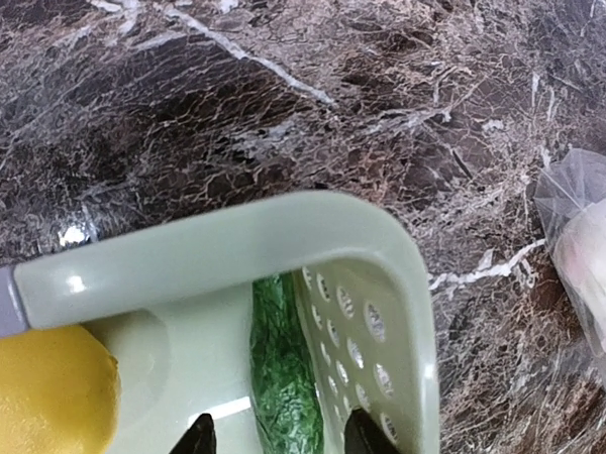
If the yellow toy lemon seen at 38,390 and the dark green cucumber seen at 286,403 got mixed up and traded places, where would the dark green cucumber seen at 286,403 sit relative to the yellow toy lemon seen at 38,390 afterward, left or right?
left
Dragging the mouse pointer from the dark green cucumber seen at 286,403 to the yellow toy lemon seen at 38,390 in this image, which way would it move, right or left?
left
